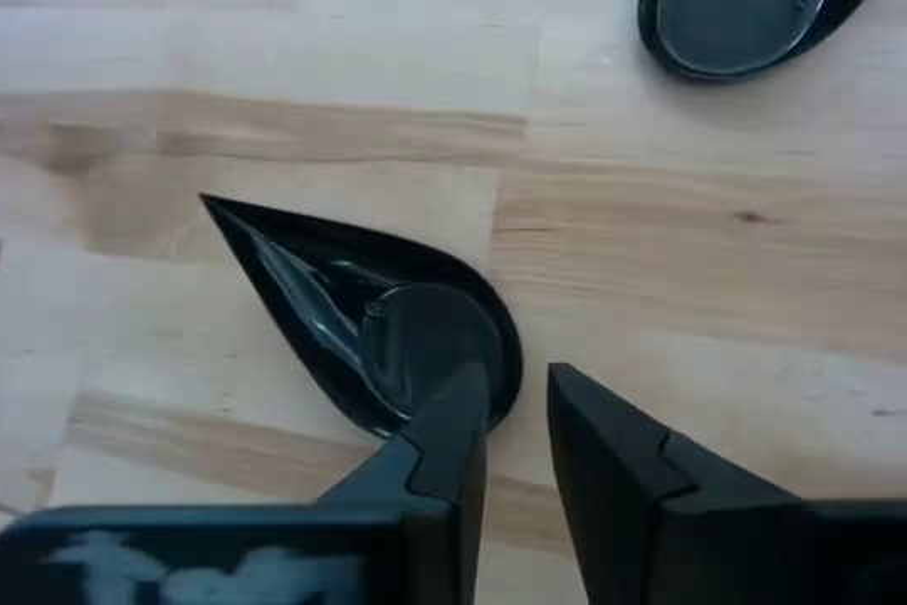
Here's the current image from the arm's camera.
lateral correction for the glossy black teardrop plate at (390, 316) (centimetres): left 3.4
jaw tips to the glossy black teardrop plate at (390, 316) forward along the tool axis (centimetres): 4.3
